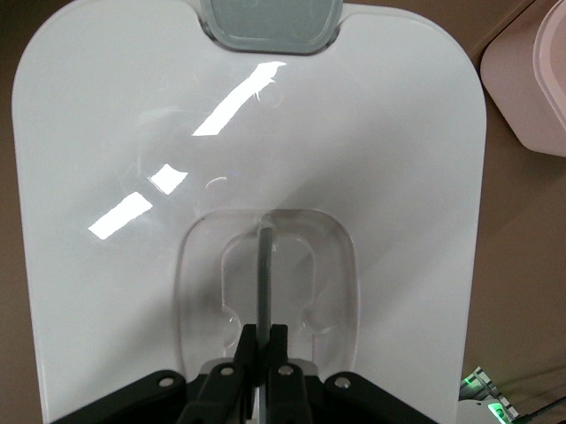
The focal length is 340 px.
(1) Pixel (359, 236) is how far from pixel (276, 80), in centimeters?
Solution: 9.1
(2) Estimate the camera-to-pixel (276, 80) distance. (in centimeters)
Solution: 16.5
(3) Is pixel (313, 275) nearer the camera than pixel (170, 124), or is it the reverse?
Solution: pixel (170, 124)
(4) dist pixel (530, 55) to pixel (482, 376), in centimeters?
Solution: 56.5
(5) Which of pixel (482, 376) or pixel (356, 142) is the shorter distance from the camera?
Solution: pixel (356, 142)
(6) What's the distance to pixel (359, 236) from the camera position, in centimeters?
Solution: 18.6
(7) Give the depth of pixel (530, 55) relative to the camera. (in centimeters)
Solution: 37.5
